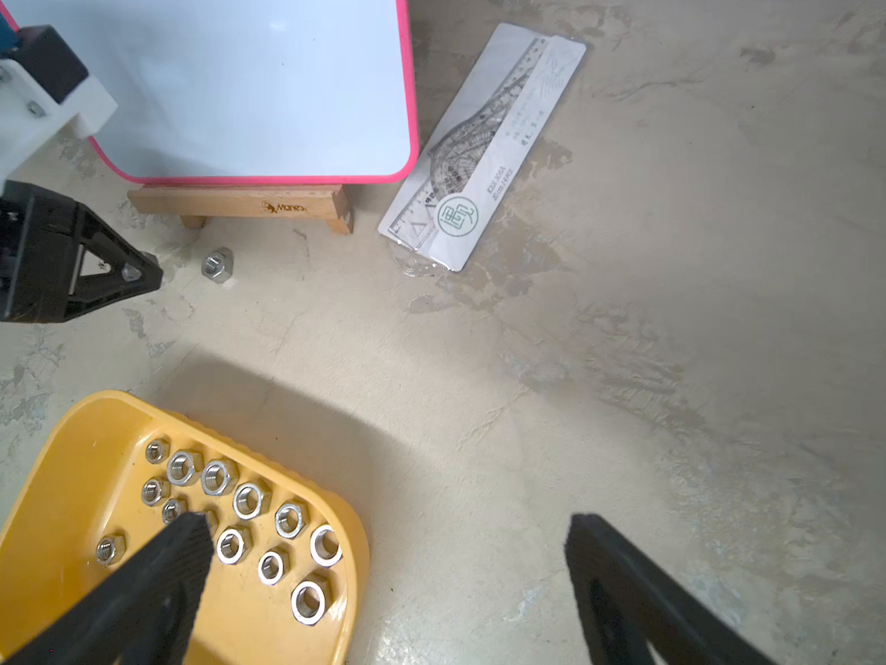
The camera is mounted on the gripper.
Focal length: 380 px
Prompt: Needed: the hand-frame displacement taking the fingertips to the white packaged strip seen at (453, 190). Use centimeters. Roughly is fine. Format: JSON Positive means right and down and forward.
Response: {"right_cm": 5, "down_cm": -4, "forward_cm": 26}

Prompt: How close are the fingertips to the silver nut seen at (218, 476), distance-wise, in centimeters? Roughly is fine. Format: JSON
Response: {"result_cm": 26}

